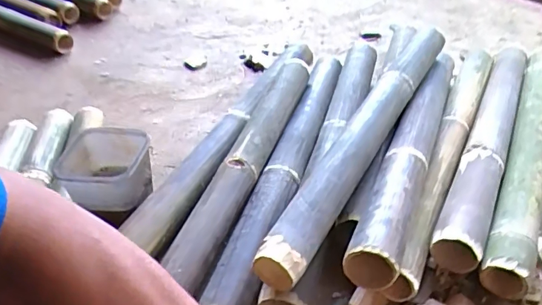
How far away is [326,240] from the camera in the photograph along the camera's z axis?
577 millimetres

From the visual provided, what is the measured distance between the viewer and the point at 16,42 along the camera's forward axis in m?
1.148

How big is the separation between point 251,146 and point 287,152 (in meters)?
0.063

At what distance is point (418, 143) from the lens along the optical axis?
27.86 inches

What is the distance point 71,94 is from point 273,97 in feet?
1.569

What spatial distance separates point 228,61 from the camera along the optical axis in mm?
1083

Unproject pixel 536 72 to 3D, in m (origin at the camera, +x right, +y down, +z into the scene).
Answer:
(0.512, -0.155, 0.911)

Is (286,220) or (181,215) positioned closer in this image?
(286,220)

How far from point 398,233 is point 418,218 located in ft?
0.333

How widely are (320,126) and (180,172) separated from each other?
0.824 ft

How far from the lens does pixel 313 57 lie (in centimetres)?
103.5

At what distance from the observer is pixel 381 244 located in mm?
523

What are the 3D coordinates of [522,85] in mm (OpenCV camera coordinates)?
(478, -127, 896)

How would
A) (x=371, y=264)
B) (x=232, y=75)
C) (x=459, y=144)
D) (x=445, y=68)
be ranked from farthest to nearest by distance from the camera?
(x=232, y=75)
(x=445, y=68)
(x=459, y=144)
(x=371, y=264)

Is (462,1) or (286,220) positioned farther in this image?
(462,1)

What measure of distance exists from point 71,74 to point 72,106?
168mm

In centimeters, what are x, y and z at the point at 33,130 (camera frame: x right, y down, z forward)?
(-41.9, -3.9, 82.8)

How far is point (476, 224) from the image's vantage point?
617 mm

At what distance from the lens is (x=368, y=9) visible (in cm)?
129.2

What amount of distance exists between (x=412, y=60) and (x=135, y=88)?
57.7cm

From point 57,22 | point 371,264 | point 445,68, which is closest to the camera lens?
point 371,264

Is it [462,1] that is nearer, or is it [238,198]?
[238,198]

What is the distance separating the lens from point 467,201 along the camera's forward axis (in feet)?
2.096
